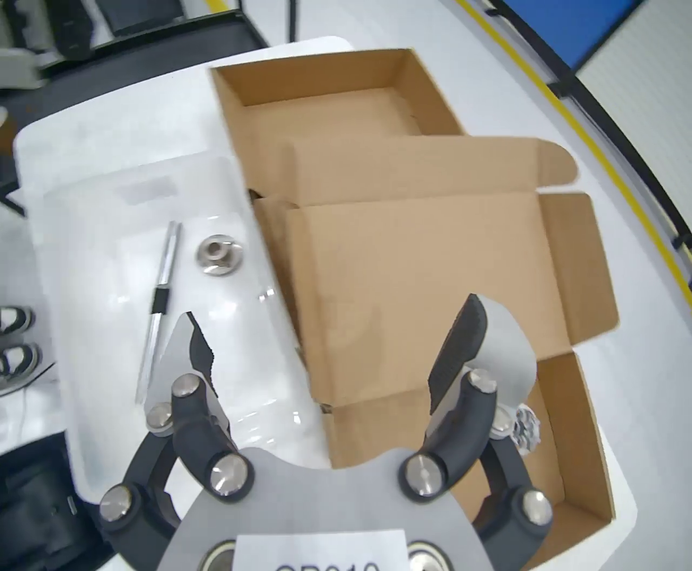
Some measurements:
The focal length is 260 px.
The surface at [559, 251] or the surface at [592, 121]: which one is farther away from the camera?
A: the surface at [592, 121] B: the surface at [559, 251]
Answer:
A
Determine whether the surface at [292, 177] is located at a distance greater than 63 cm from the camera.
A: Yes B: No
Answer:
B
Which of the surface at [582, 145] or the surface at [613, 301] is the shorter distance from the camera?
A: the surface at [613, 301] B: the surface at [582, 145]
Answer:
A
